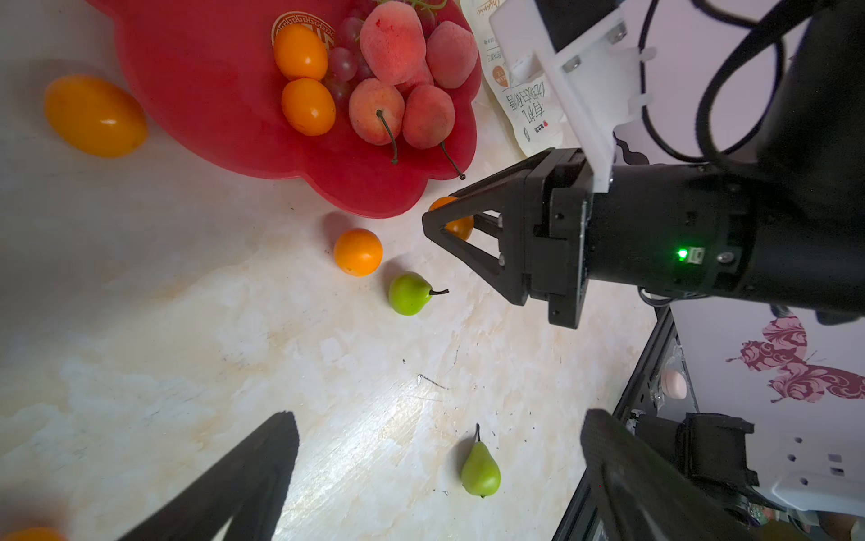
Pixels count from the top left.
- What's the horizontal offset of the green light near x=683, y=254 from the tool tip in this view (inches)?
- Right: 4.2 in
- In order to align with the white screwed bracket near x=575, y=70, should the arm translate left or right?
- Right
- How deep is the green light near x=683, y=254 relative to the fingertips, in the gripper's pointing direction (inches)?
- Approx. 2.1 in
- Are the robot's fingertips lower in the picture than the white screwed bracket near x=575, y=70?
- Yes
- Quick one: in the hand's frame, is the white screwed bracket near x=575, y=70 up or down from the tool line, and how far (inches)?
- Up: 3.8 in
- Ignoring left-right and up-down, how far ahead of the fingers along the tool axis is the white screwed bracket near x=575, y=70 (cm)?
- Approx. 9.5 cm
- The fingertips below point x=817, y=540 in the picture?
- No
